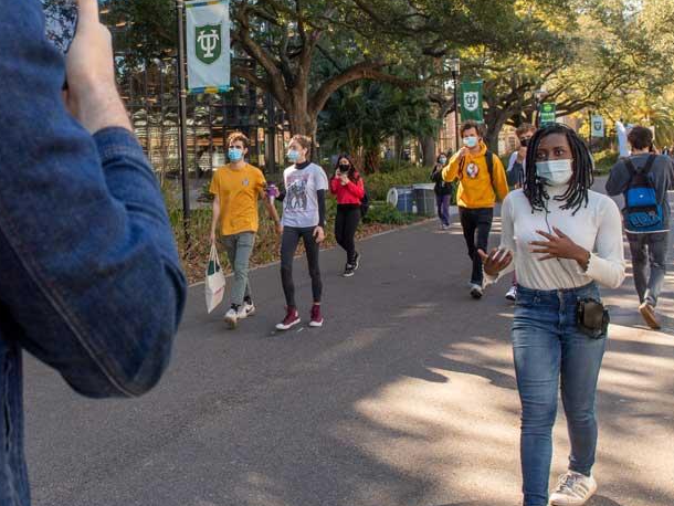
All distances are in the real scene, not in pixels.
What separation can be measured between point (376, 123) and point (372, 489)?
94.4 ft

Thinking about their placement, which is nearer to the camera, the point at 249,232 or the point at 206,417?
the point at 206,417

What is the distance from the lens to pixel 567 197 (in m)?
4.52

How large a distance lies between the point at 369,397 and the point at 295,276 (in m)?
6.65

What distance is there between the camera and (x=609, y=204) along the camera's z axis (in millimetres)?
4503

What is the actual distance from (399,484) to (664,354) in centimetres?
390

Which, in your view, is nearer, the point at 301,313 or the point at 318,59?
the point at 301,313

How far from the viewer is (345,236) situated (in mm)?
13762

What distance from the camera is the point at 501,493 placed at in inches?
184

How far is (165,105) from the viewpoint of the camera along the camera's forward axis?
36.2m

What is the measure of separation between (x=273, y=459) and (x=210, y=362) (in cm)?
266

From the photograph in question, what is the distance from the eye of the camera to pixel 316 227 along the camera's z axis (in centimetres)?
983

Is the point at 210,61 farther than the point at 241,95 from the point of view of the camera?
No

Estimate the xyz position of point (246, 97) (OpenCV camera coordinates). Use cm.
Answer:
(-417, -718, 4148)

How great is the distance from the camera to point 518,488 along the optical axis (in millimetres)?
4723

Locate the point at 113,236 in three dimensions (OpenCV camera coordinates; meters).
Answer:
(-0.23, -0.02, 0.92)

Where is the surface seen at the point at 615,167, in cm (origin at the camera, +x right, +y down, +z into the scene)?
(287, -88, 932)

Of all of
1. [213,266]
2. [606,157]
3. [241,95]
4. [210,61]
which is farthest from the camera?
[606,157]

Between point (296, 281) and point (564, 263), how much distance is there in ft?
27.8

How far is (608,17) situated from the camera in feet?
151

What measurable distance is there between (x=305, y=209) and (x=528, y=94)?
45409 millimetres

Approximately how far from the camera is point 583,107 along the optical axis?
57.1 m

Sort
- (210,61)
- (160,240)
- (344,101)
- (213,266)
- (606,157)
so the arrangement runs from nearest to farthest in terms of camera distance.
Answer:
(160,240) < (213,266) < (210,61) < (344,101) < (606,157)
